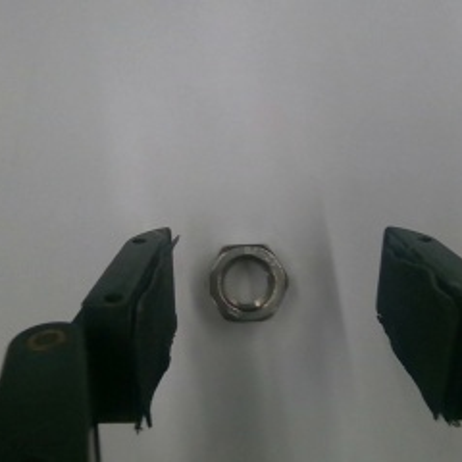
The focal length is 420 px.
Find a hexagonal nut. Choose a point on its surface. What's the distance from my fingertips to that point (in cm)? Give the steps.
Where the fingertips would meet: at (273, 255), depth ≈ 11.2 cm
Hexagonal nut: at (239, 312), depth ≈ 11.1 cm
Ahead = object depth - fingertip depth = 11.1 - 11.2 = -0.1 cm
Right of the fingertips ≈ -0.9 cm
Down from the fingertips ≈ 1.5 cm
Distance = sqrt(ahead^2 + right^2 + down^2) = sqrt((-0.1)^2 + (-0.9)^2 + 1.5^2) = 1.8 cm
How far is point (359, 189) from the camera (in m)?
0.126
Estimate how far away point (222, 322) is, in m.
0.123
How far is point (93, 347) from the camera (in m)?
0.066
